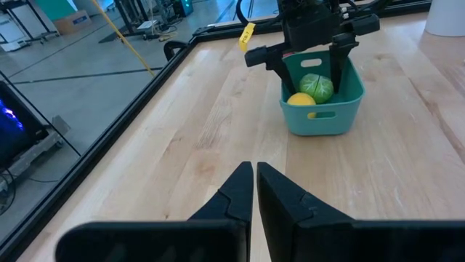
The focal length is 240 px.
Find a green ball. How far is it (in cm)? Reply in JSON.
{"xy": [315, 84], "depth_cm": 35.0}
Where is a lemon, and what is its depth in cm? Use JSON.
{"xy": [301, 99], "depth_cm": 33.3}
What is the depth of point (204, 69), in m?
0.586
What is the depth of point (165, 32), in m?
4.361
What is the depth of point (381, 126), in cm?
31.8
